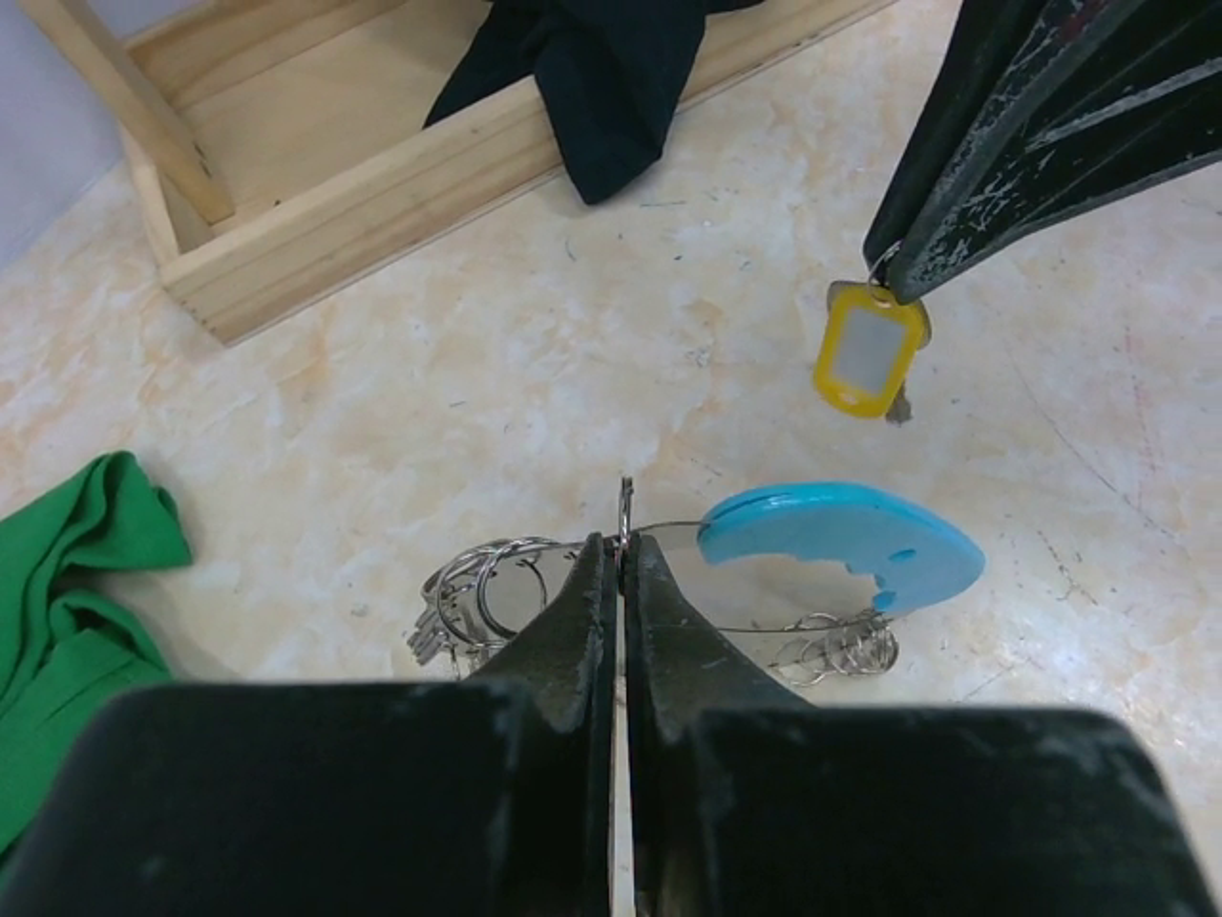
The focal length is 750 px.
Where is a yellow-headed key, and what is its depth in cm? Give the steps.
Location: (869, 352)
Opposite edges: (860, 417), (883, 289)
Apparent size = sqrt((883 - 860)^2 + (417 - 289)^2) = 130 px
Physical size: about 3.1 cm
Depth = focal length * physical size / apparent size = 750 * 3.1 / 130 = 17.9 cm
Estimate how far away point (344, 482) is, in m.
0.350
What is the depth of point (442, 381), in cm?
36.8
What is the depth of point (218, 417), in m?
0.381
